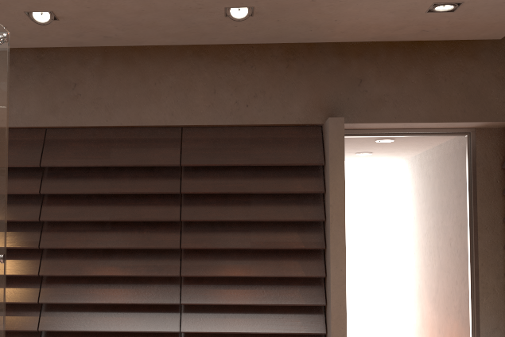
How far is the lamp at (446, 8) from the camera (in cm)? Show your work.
Opposite edges: (429, 7), (459, 7)
Physical size ~ 16.6 cm
Apparent size = 459 - 429 = 30 px
Focal length ~ 710 px
Distance from the camera = focal length * physical size / apparent size = 710 * 16.6 / 30 = 392.9 cm
